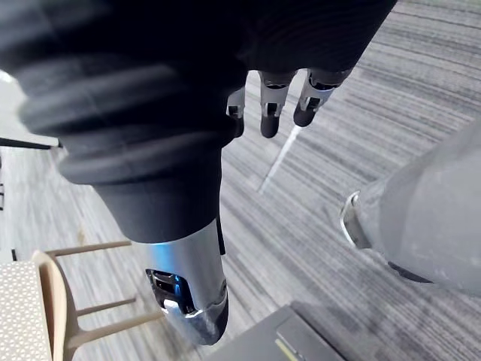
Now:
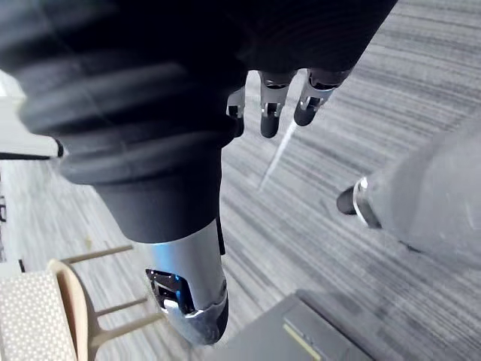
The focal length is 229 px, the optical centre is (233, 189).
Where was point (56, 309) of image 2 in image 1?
[35, 304]
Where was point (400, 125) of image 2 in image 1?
[412, 131]
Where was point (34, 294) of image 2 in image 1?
[13, 286]
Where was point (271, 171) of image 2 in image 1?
[273, 173]
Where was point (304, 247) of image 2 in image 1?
[302, 256]
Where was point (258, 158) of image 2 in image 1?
[260, 159]
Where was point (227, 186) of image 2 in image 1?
[226, 186]
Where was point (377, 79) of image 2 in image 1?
[390, 82]
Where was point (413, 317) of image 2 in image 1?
[415, 340]
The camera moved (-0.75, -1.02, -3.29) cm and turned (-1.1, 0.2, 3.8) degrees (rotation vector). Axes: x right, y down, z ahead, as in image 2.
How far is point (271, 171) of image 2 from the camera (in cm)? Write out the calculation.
In image 1: (273, 173)
Lens distortion: small
Corrected for the turn = (273, 173) rotated by (1.1, -0.2, -3.8) degrees = (271, 166)
Shift in y = 166 − 171 = -5 px, too small to triangulate
Depth ≈ 68.9 cm
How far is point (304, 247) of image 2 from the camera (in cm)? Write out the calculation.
In image 1: (302, 256)
Lens distortion: small
Corrected for the turn = (302, 256) rotated by (1.1, -0.2, -3.8) degrees = (305, 247)
Shift in x = 305 − 304 = 1 px, too small to triangulate
Depth ≈ 62.2 cm
